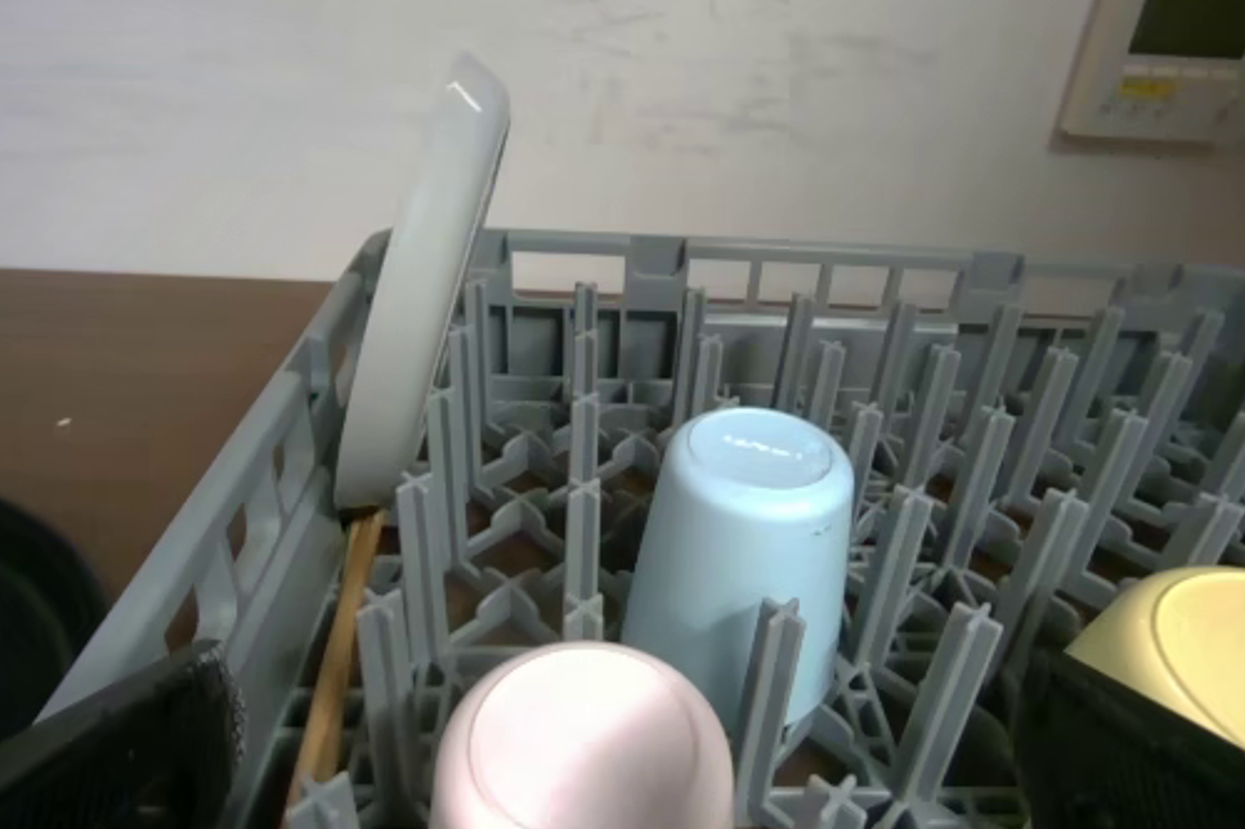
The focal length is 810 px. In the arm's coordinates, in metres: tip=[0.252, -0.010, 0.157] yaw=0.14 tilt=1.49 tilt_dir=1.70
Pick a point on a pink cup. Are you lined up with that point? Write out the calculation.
Pink cup: at (578, 743)
Where the gripper would land if lowered straight down: below the picture
Gap right in the picture ~ -0.005 m
Gap up in the picture ~ 0.037 m
Picture right, in the arm's axes = (cos(yaw), sin(yaw)) = (cos(0.14), sin(0.14)) = (0.990, 0.140)
Picture up, in the arm's axes = (-sin(yaw), cos(yaw)) = (-0.140, 0.990)
Move = gap right * picture right + gap up * picture up = -0.005 * (0.990, 0.140) + 0.037 * (-0.140, 0.990) = (-0.010, 0.036) m
Target = tip + move = (0.252, -0.010) + (-0.010, 0.036) = (0.242, 0.026) m
Distance to move = sqrt((-0.010)**2 + 0.036**2) = 0.037 m
Lined up (within 0.02 m)? 0.037 >= 0.02, so no
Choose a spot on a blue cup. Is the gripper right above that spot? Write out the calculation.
Blue cup: at (743, 531)
Where the gripper would land if lowered straight down: below the picture
Gap right in the picture ~ 0.037 m
Gap up in the picture ~ 0.115 m
Picture right, in the arm's axes = (cos(yaw), sin(yaw)) = (cos(0.14), sin(0.14)) = (0.990, 0.140)
Picture up, in the arm's axes = (-sin(yaw), cos(yaw)) = (-0.140, 0.990)
Move = gap right * picture right + gap up * picture up = 0.037 * (0.990, 0.140) + 0.115 * (-0.140, 0.990) = (0.021, 0.119) m
Target = tip + move = (0.252, -0.010) + (0.021, 0.119) = (0.273, 0.109) m
Distance to move = sqrt(0.021**2 + 0.119**2) = 0.121 m
Lined up (within 0.02 m)? 0.121 >= 0.02, so no
